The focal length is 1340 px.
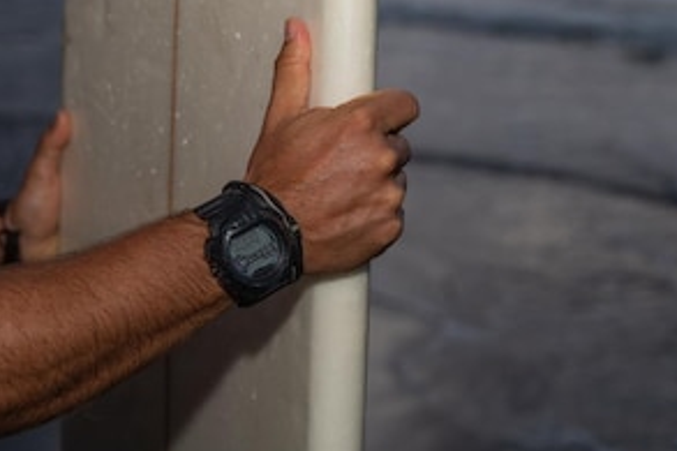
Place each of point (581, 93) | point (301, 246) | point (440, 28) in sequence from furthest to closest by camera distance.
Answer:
point (440, 28) > point (581, 93) > point (301, 246)

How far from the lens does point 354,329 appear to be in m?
1.62

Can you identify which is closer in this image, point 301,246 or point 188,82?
point 301,246

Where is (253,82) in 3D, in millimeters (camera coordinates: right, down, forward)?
(-106, -180, 1708)

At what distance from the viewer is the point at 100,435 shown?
2.15 meters

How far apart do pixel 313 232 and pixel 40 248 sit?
82 centimetres

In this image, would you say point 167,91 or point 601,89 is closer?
point 167,91

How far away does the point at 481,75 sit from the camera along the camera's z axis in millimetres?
11762

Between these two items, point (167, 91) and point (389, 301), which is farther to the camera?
point (389, 301)

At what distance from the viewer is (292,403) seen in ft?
5.52

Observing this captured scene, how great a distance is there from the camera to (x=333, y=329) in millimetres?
1624

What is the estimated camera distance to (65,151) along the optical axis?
215 cm

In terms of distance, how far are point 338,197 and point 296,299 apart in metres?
0.21

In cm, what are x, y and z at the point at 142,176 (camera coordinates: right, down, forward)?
(-28, -7, 195)

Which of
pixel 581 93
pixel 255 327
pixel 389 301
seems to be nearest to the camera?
pixel 255 327

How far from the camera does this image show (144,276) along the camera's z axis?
1414 millimetres

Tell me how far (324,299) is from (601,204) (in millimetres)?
5508

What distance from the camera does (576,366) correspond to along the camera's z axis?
4511 mm

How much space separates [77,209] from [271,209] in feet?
2.44

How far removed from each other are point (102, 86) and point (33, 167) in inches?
8.3

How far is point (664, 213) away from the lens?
6765 mm

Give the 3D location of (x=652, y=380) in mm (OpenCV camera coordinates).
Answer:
(1050, 519, 4398)

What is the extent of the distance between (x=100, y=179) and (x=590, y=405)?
8.14 ft
